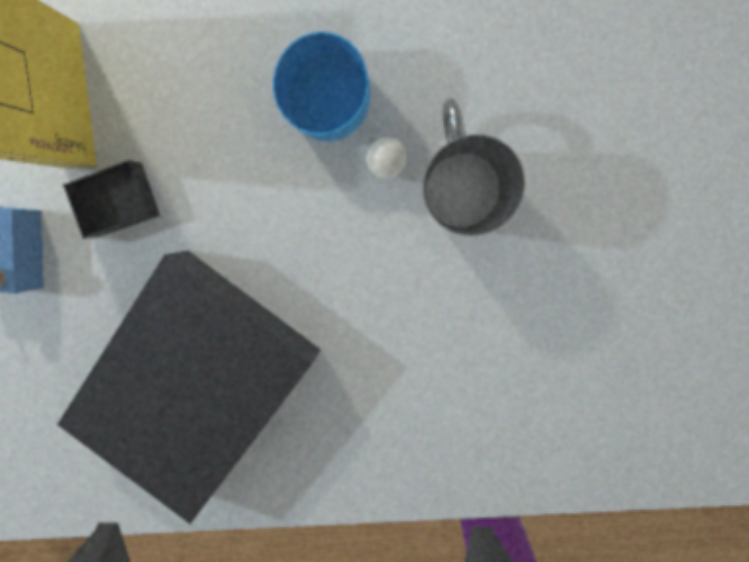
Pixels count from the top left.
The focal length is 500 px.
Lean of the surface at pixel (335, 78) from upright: 90 degrees
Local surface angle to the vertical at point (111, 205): 90 degrees
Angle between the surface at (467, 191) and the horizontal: 0 degrees
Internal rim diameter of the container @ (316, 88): 7 centimetres
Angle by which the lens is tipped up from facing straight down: 8 degrees
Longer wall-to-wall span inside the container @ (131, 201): 7 centimetres
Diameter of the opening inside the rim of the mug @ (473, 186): 7 centimetres
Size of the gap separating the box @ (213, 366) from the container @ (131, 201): 4 centimetres
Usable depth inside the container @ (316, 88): 4 centimetres
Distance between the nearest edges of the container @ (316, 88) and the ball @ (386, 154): 2 centimetres
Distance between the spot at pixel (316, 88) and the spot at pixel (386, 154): 9 centimetres
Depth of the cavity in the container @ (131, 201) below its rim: 2 centimetres
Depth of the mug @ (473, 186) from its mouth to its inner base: 7 centimetres
